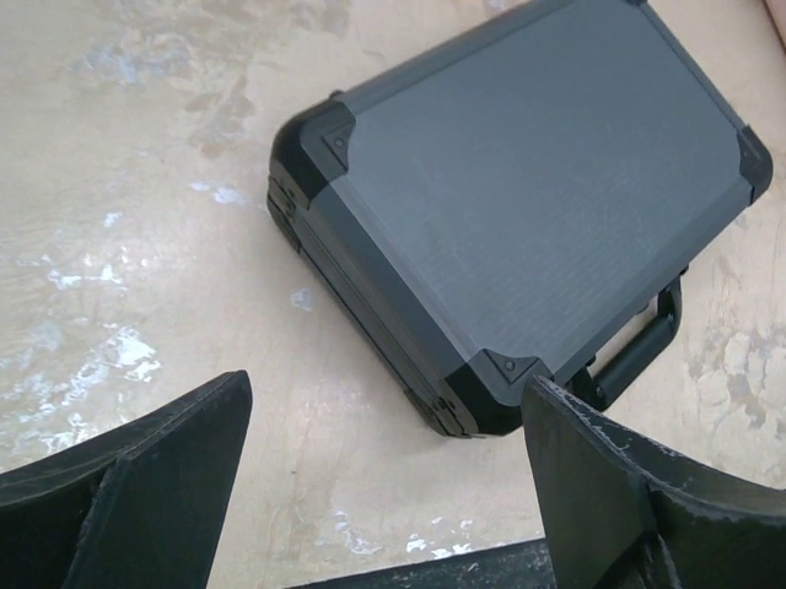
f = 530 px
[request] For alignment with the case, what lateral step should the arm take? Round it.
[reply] 7 centimeters right or so.
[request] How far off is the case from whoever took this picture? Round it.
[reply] 32 centimeters or so.
